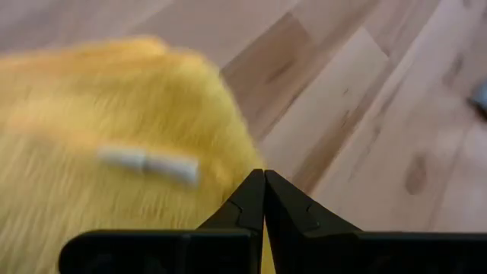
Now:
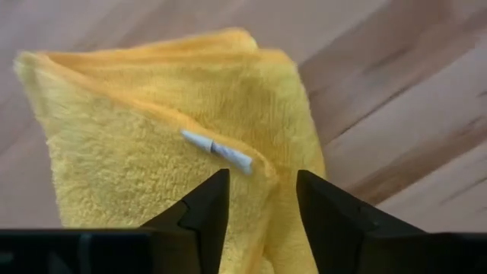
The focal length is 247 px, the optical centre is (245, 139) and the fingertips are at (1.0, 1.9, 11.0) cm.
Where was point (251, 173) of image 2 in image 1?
[198, 185]
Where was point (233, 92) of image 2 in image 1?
[153, 102]
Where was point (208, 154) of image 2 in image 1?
[138, 176]
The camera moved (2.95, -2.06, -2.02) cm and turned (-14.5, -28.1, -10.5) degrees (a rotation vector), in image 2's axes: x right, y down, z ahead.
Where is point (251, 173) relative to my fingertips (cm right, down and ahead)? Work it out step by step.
In image 1: (198, 185)
Lens distortion: small
Without the rotation = (198, 185) rotated by (14.5, 28.1, 10.5) degrees = (320, 123)
Disparity in x = 320 - 251 = 69 px
Pixels from centre = 320 - 245 = 75 px
Depth = (focal length · move right - pixels from centre · move ahead) / disparity = (247 · 2.95 - 75 · (-2.02)) / 69 = (728.65 - (-151.5)) / 69 = 880.15 / 69 = 12.8 cm
Right of the camera = (x - centre x) · depth / focal length = (251 - 245) · 12.8 / 247 = 0.3 cm
Down from the camera = (y - centre y) · depth / focal length = (173 - 139) · 12.8 / 247 = 1.8 cm
From the fingertips = (right, down, depth) - fingertips = (0.3, 1.8, 12.8) - (1.0, 1.9, 11.0) = (-0.7, -0.1, 1.8) cm
Between the fingers? no
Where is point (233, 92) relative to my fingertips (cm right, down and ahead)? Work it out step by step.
In image 1: (153, 102)
Lens distortion: small
Without the rotation = (153, 102) rotated by (14.5, 28.1, 10.5) degrees = (291, 31)
Disparity in y = 31 - 92 = -61 px
Pixels from centre = 31 - 139 = -108 px
Depth = (focal length · move down - pixels from centre · move ahead) / disparity = (247 · (-2.06) - (-108) · (-2.02)) / (-61) = (-508.82 - 218.16) / (-61) = -726.98 / (-61) = 11.9 cm
Right of the camera = (x - centre x) · depth / focal length = (233 - 245) · 11.9 / 247 = -0.6 cm
Down from the camera = (y - centre y) · depth / focal length = (92 - 139) · 11.9 / 247 = -2.3 cm
From the fingertips = (right, down, depth) - fingertips = (-0.6, -2.3, 11.9) - (1.0, 1.9, 11.0) = (-1.6, -4.2, 0.9) cm
Between the fingers? no
